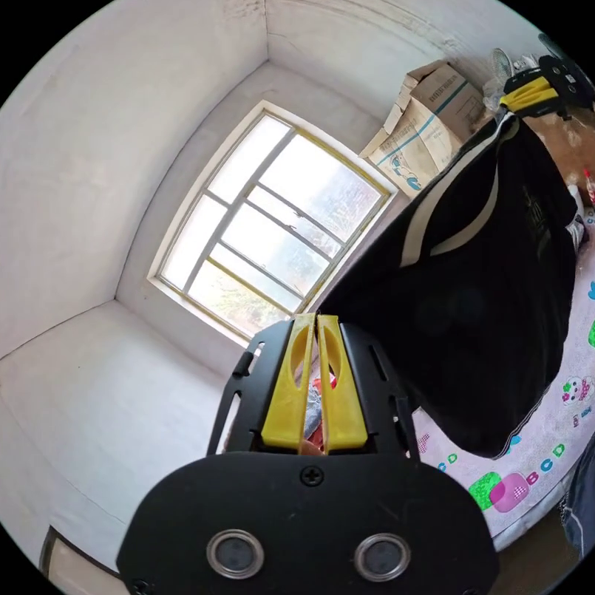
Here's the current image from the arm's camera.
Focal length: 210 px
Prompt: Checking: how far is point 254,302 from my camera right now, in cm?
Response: 267.7 cm

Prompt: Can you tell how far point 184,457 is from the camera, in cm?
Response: 128.3 cm

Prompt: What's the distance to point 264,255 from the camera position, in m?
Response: 2.519 m

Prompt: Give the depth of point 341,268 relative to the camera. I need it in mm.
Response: 2346 mm

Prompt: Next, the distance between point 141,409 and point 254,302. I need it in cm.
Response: 180.2 cm

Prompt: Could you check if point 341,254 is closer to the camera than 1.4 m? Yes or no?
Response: No

